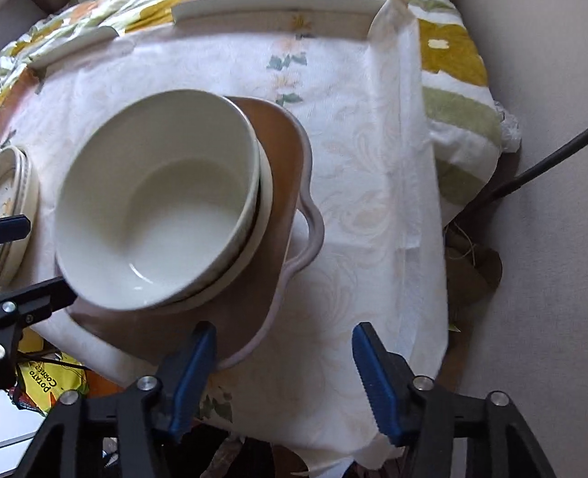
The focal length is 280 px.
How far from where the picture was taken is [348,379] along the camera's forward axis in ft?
0.52

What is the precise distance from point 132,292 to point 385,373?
0.415 ft

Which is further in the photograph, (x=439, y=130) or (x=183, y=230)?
(x=439, y=130)

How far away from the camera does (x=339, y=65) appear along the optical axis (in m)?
0.22

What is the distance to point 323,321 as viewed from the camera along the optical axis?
0.17 meters

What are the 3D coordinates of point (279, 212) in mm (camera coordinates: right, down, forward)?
(-6, -12, 126)

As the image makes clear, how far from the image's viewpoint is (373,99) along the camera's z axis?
0.682 feet

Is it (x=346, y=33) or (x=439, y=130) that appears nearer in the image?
(x=346, y=33)

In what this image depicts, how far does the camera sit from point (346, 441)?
146 millimetres

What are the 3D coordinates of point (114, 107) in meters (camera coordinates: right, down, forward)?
(-0.190, -0.145, 0.231)

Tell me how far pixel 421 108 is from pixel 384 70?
0.314 feet

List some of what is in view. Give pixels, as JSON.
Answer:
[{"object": "snack bag", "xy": [49, 379]}, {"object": "black pole", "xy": [564, 151]}]

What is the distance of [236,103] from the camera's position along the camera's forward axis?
143mm

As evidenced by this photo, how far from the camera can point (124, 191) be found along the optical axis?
5.81 inches

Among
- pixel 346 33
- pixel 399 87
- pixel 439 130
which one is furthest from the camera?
pixel 439 130

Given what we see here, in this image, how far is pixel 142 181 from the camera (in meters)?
0.15

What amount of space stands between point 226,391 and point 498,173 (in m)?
0.74

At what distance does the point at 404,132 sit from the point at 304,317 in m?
0.14
